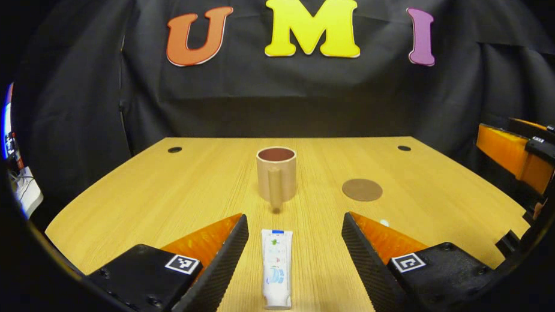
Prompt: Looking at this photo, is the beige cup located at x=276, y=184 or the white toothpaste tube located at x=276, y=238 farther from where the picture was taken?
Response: The beige cup is farther.

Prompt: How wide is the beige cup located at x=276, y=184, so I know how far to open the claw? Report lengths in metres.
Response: Just about 0.065 metres.

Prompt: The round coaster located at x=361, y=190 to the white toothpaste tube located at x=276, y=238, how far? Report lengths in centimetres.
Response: Just about 21.2 centimetres.

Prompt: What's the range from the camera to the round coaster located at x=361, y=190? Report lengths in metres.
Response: Roughly 0.371 metres from the viewpoint.

